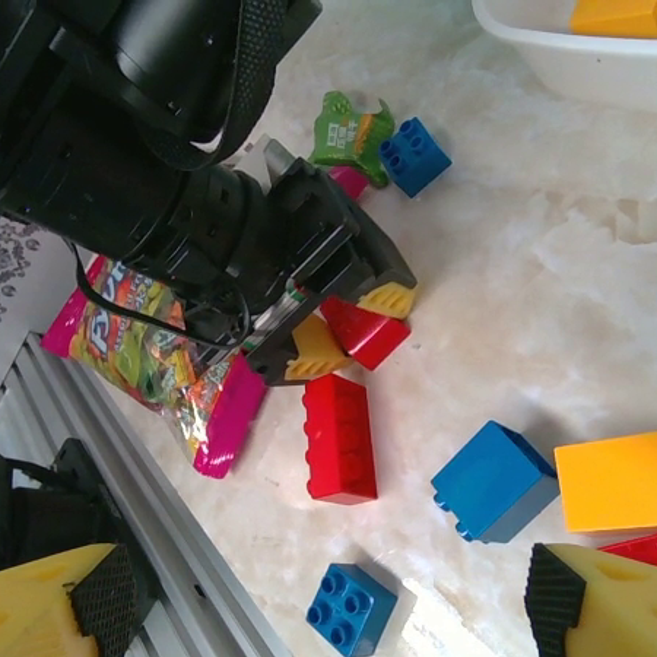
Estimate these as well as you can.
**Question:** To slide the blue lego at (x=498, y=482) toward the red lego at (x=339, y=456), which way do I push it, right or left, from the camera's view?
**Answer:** left

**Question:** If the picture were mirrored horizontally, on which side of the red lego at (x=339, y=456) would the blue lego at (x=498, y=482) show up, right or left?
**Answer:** left

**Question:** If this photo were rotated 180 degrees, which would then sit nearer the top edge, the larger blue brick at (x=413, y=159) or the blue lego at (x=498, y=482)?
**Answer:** the blue lego

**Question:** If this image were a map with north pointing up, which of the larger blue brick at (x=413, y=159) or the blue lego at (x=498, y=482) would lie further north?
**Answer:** the larger blue brick

